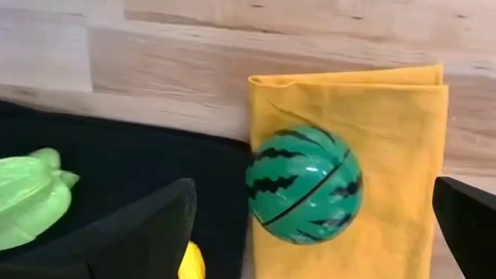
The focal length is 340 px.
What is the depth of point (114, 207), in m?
0.212
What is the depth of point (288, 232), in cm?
15.9
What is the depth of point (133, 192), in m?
0.209
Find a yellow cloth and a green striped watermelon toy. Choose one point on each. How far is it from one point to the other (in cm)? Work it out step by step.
Yellow cloth: pixel (353, 277), depth ≈ 22.9 cm
Green striped watermelon toy: pixel (305, 180), depth ≈ 15.1 cm
Difference across the image ≈ 8.6 cm
Depth difference = 22.9 - 15.1 = 7.8 cm
Total distance = sqrt(difference across the image^2 + depth difference^2) = sqrt(8.6^2 + 7.8^2) = 11.6 cm
